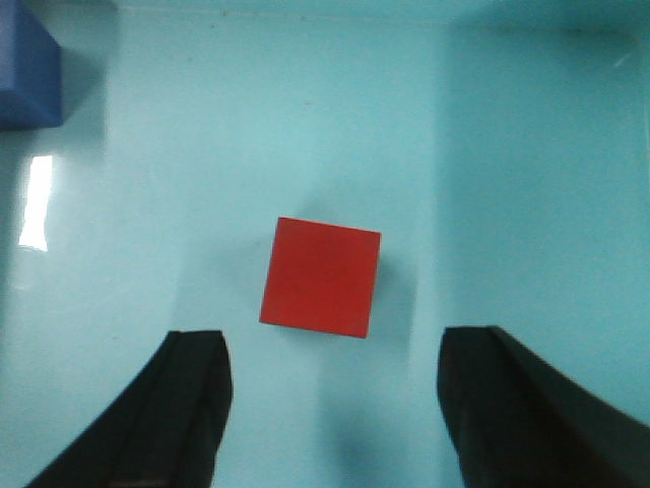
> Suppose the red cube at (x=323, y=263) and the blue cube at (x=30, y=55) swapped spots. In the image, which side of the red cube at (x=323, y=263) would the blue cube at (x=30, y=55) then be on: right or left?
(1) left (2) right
2
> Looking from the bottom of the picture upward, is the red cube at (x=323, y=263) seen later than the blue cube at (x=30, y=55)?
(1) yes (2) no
2
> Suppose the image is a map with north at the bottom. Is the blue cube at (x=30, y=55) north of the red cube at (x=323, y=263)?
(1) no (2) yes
1
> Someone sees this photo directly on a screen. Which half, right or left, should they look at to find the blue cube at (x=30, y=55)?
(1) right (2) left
2
